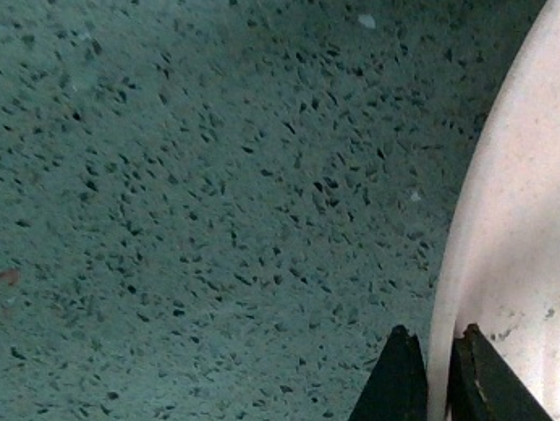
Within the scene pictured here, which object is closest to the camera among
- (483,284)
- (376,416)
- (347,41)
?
(376,416)

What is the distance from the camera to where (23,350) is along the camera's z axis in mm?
161

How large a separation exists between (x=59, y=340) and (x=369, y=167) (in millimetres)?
83

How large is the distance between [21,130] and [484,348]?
4.57 inches

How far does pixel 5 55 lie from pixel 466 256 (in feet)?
0.382

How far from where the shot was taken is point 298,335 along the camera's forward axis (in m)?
0.150

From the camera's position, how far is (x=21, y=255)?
158 mm

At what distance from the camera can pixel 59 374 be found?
160 mm

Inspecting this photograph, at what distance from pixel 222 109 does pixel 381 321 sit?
60 mm

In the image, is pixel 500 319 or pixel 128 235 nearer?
pixel 500 319

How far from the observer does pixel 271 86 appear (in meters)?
0.146

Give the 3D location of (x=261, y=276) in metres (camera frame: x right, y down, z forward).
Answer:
(-0.004, 0.015, 0.150)

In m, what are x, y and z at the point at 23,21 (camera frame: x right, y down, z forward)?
(-0.057, -0.042, 0.153)

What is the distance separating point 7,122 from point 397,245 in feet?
0.304

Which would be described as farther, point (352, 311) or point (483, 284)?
point (352, 311)

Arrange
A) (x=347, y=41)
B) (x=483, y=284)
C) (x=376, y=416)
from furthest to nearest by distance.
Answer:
1. (x=347, y=41)
2. (x=483, y=284)
3. (x=376, y=416)

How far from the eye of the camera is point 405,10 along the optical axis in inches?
5.50

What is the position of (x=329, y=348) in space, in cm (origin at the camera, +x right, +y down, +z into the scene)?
(1.2, 3.2, 14.9)

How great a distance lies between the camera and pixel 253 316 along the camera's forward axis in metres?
0.151

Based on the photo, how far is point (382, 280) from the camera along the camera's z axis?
0.476ft

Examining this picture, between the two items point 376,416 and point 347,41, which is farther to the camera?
point 347,41

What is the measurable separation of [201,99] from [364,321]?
0.062m

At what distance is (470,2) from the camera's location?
137mm
